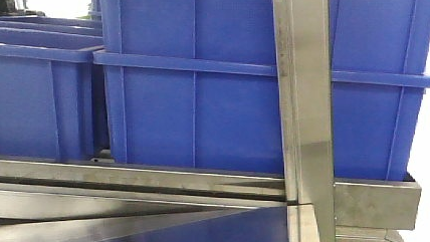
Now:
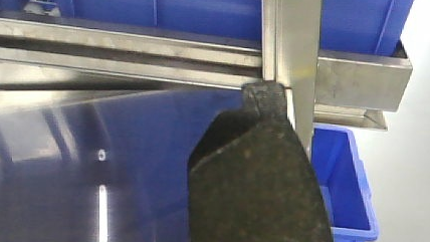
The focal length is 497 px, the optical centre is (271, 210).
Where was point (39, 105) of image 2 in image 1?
[87, 225]
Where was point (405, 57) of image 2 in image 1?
[413, 181]
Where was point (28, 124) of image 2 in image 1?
[75, 238]
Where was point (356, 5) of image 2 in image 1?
[363, 140]
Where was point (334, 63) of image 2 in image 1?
[349, 187]
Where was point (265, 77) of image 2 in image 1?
[289, 199]
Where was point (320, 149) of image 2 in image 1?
out of view
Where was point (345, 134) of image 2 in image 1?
out of view
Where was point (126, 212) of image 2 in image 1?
out of view
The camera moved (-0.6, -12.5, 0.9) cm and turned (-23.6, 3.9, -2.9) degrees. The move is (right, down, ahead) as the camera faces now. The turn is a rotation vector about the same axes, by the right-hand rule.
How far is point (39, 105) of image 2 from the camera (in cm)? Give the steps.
Same point in image 1: (87, 225)
Lens distortion: small
Without the rotation = (87, 225) rotated by (23.6, -3.9, 2.9) degrees = (35, -4)
Shift in y = -4 − 105 = -109 px
Pixels from centre = -4 − 210 = -214 px
Depth = (focal length × move down − pixels from centre × move ahead) / shift = (497 × (-12.5) − (-214) × 0.9) / (-109) = (-6212.5 − (-192.6)) / (-109) = -6019.9 / (-109) = 55.2 cm
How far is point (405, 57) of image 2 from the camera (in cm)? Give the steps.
Same point in image 1: (413, 181)
Lens distortion: small
Without the rotation = (413, 181) rotated by (23.6, -3.9, 2.9) degrees = (398, -32)
Shift in y = -32 − 57 = -89 px
Pixels from centre = -32 − 210 = -242 px
Depth = (focal length × move down − pixels from centre × move ahead) / shift = (497 × (-12.5) − (-242) × 0.9) / (-89) = (-6212.5 − (-217.8)) / (-89) = -5994.7 / (-89) = 67.4 cm
